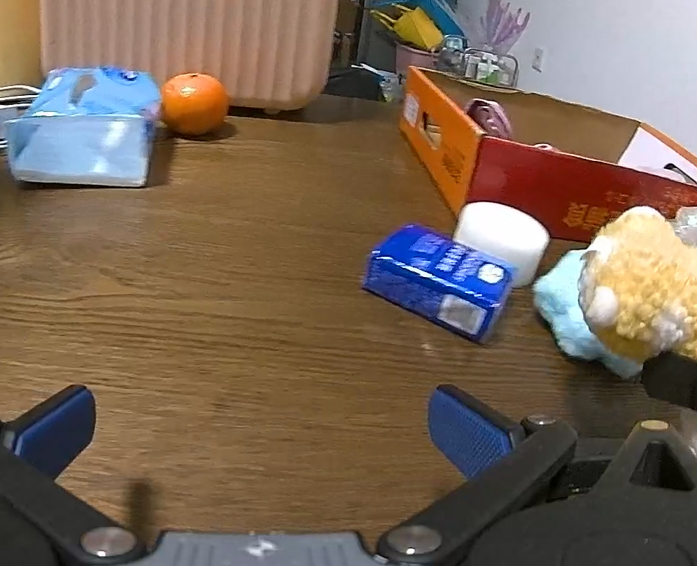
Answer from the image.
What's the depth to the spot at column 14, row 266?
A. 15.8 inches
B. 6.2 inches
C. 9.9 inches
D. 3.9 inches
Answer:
C.
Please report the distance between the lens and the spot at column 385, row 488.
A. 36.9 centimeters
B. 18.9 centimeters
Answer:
B.
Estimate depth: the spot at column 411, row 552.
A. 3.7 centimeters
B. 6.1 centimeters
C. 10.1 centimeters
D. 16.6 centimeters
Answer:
B.
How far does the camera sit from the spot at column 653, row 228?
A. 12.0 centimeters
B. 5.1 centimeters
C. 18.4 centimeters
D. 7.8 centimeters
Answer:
C.
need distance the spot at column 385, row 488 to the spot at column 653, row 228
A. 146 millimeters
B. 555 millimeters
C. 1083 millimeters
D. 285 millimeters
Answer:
A.
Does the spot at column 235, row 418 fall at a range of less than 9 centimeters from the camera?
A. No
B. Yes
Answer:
A.
